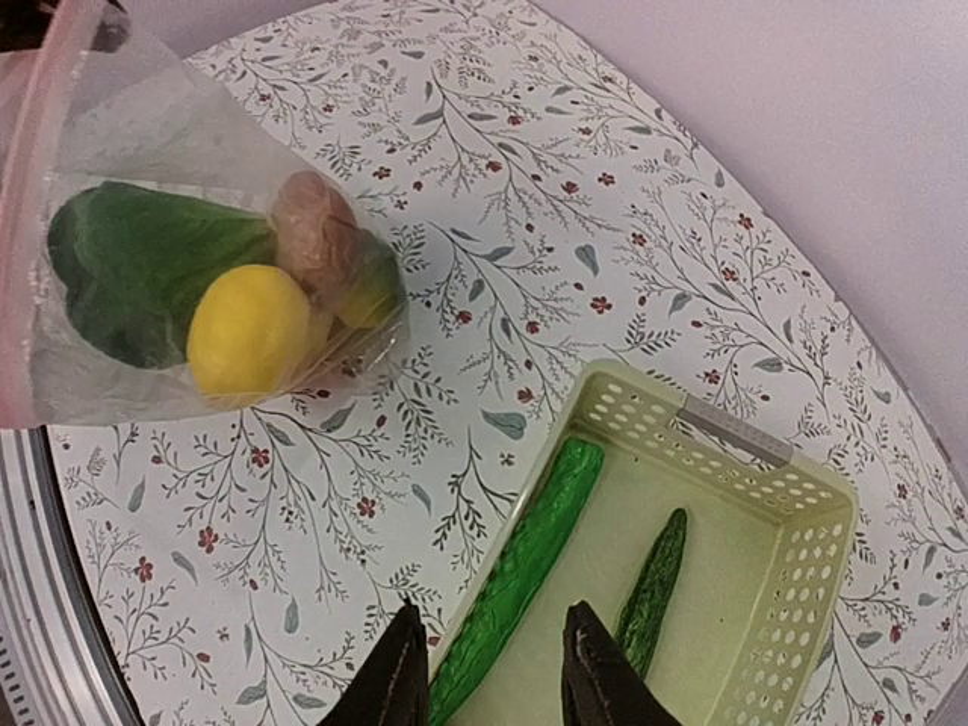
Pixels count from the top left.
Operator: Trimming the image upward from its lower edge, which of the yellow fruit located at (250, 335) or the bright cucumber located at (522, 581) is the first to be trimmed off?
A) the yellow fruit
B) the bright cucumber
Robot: B) the bright cucumber
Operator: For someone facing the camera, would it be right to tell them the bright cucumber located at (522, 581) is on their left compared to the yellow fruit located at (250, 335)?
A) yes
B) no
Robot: A) yes
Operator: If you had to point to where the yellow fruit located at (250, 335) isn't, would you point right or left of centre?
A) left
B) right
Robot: B) right
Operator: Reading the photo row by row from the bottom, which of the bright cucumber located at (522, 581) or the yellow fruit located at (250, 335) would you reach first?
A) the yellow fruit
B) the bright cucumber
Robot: B) the bright cucumber
